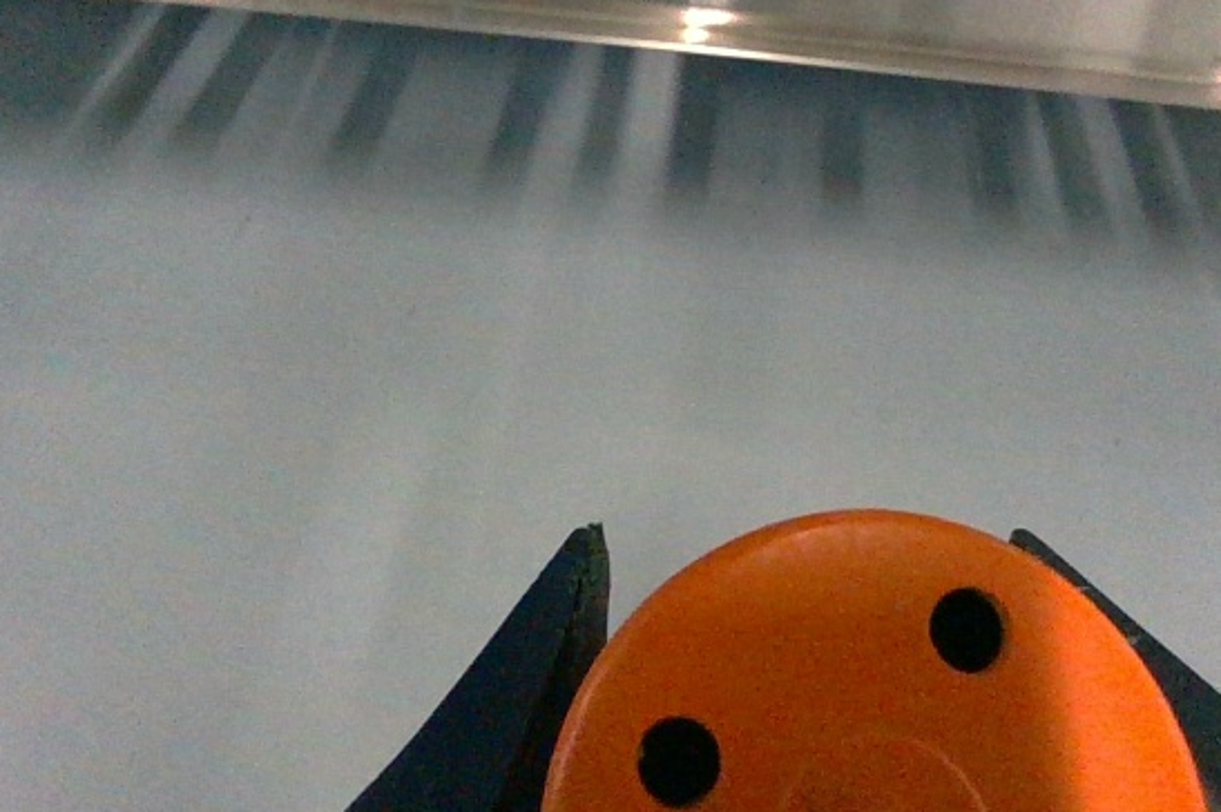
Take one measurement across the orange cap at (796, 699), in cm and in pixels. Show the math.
True size ~ 4.2 cm
Opposite edges: (577, 699), (1164, 699)
Size in pixels = 1164 - 577 = 587 px
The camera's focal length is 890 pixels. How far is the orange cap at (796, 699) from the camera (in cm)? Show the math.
Depth = focal length * true size / size in pixels = 890 * 4.2 / 587 = 6.4 cm
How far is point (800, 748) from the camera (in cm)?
6.3
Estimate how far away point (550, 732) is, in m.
0.067
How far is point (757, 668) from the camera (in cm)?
6.5
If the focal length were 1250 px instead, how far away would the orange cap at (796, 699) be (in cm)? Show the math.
Depth = focal length * true size / size in pixels = 1250 * 4.2 / 587 = 8.9 cm
